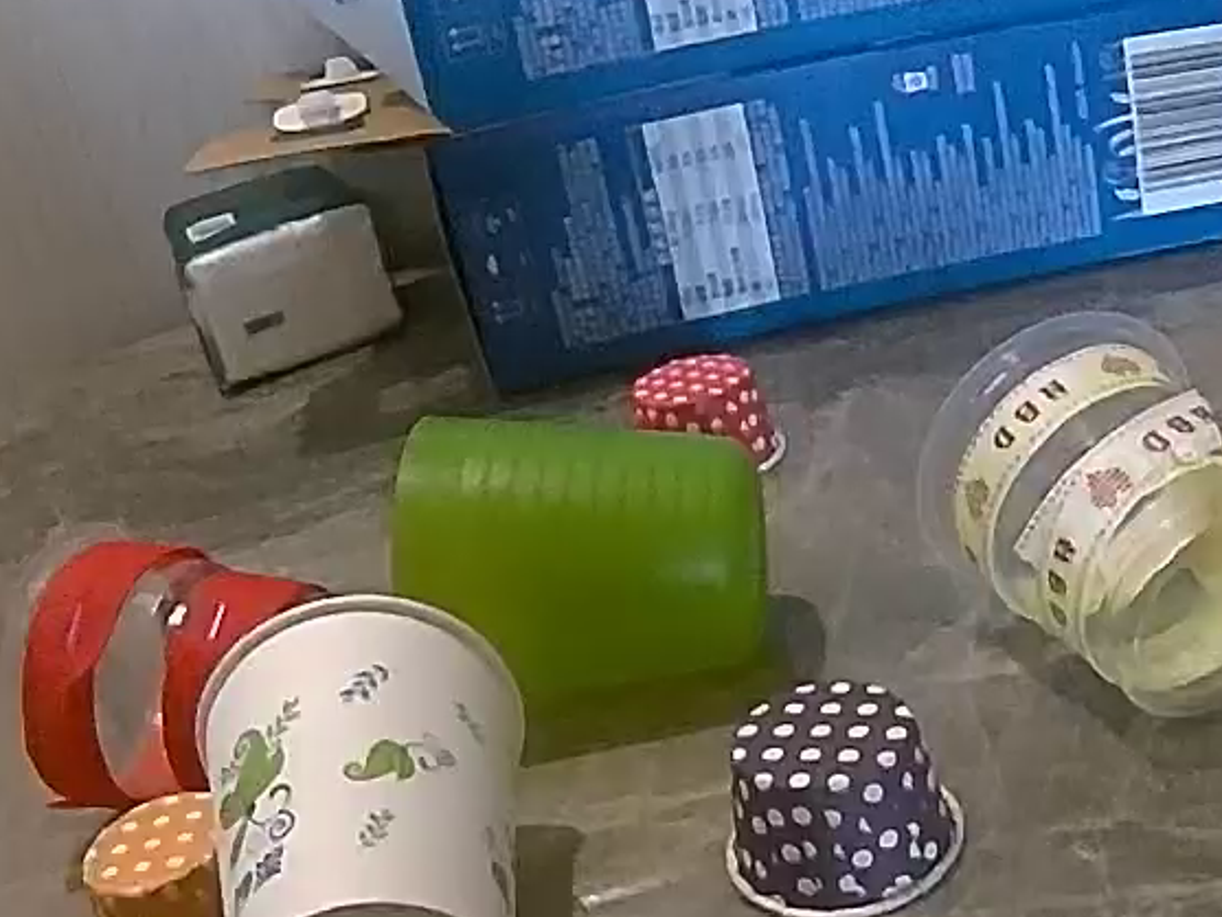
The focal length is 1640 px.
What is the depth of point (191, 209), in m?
0.758
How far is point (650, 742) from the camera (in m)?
0.392
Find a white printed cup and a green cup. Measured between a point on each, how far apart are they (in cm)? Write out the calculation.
White printed cup: pixel (356, 725), depth ≈ 30.7 cm
Green cup: pixel (613, 556), depth ≈ 38.4 cm
Difference across the image ≈ 5.7 cm
Depth difference = 38.4 − 30.7 = 7.7 cm
Straight-line distance = √(difference across the image² + depth difference²) = √(5.7² + 7.7²) = 9.6 cm
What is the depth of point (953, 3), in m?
0.548
